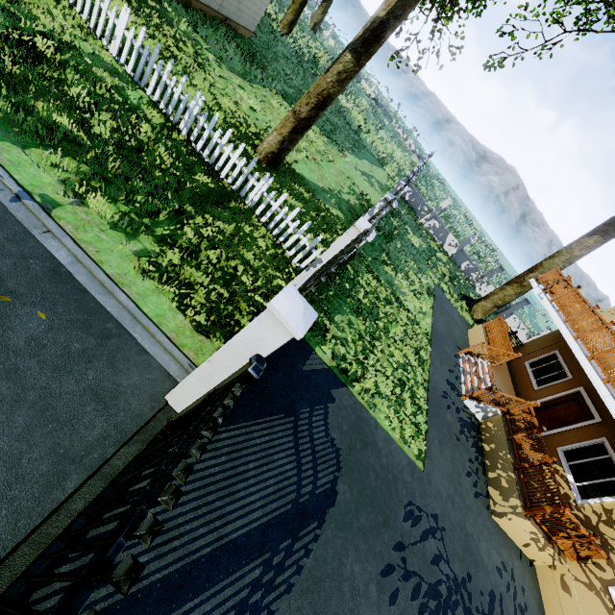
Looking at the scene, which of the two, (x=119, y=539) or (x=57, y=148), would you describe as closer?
(x=119, y=539)

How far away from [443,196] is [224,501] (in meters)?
45.2

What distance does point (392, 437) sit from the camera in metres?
7.16

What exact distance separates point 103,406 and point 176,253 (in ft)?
9.52

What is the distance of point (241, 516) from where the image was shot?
404cm

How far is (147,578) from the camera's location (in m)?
3.13

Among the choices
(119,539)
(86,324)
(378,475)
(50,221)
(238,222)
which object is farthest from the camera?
(238,222)

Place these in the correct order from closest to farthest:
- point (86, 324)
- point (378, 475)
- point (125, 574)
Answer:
point (125, 574) < point (86, 324) < point (378, 475)

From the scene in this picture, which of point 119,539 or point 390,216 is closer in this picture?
point 119,539

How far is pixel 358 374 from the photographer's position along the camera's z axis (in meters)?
7.56

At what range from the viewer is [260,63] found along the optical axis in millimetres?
14695

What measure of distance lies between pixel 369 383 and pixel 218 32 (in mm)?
14480

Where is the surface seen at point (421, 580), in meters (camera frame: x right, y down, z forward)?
(2.04, 4.91, 5.52)

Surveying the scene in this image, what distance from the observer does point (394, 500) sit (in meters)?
6.11

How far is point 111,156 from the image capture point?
5.72 m

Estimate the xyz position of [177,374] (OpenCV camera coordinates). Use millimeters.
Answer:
(-1872, 960, 4422)

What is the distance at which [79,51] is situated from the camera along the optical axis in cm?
636

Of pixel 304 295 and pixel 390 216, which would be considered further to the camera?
pixel 390 216

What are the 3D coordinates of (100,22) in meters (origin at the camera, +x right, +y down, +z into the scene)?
(-4.55, -6.26, 6.76)

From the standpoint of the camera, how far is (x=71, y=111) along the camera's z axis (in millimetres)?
5375

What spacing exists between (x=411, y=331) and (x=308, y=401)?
6393 millimetres

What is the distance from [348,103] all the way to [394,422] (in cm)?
2755

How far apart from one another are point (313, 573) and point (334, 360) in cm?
379
